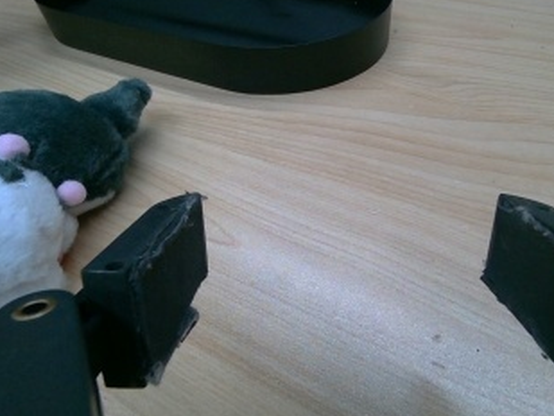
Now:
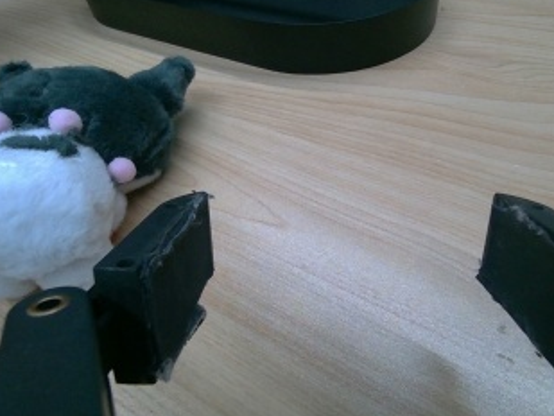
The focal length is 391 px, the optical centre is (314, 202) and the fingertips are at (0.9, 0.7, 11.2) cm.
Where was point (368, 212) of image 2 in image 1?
[315, 229]
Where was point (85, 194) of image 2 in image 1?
[29, 218]
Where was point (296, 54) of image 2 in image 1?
[252, 75]
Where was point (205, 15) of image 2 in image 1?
[162, 37]
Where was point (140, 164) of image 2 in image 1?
[91, 186]
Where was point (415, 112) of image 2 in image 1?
[364, 130]
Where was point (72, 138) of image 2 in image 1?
[18, 163]
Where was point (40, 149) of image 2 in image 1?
out of view
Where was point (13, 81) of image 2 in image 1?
out of view
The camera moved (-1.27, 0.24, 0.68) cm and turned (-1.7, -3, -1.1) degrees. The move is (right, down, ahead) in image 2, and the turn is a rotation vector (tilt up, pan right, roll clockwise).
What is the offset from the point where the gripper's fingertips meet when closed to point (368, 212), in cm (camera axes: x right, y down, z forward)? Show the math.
Match in image 1: (315, 229)
Lens distortion: small
With the camera's turn undone = (315, 229) rotated by (1.7, 3, 1.1) degrees = (335, 218)
Disparity in x = 335 - 368 = -33 px
Pixels from centre = 335 - 314 = 21 px
Depth = (focal length · move right - pixels from centre · move ahead) / disparity = (391 · (-1.27) - 21 · 0.68) / (-33) = (-496.57 - 14.28) / (-33) = -510.85 / (-33) = 15.5 cm
Right of the camera = (x - centre x) · depth / focal length = (368 - 314) · 15.5 / 391 = 2.1 cm
Down from the camera = (y - centre y) · depth / focal length = (212 - 202) · 15.5 / 391 = 0.4 cm
From the fingertips = (right, down, depth) - fingertips = (2.1, 0.4, 15.5) - (0.9, 0.7, 11.2) = (1.2, -0.3, 4.3) cm
Is that point where the fingertips would close? no
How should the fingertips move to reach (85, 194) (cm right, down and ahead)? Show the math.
Match in image 1: (29, 218)
Lens distortion: small
With the camera's turn undone = (29, 218) rotated by (1.7, 3, 1.1) degrees = (59, 201)
Disparity in x = 59 - 85 = -26 px
Pixels from centre = 59 - 314 = -255 px
Depth = (focal length · move right - pixels from centre · move ahead) / disparity = (391 · (-1.27) - (-255) · 0.68) / (-26) = (-496.57 - (-173.4)) / (-26) = -323.17 / (-26) = 12.4 cm
Right of the camera = (x - centre x) · depth / focal length = (85 - 314) · 12.4 / 391 = -7.3 cm
Down from the camera = (y - centre y) · depth / focal length = (194 - 202) · 12.4 / 391 = -0.3 cm
From the fingertips = (right, down, depth) - fingertips = (-7.3, -0.3, 12.4) - (0.9, 0.7, 11.2) = (-8.2, -1.0, 1.2) cm
Is that point where the fingertips would close? no
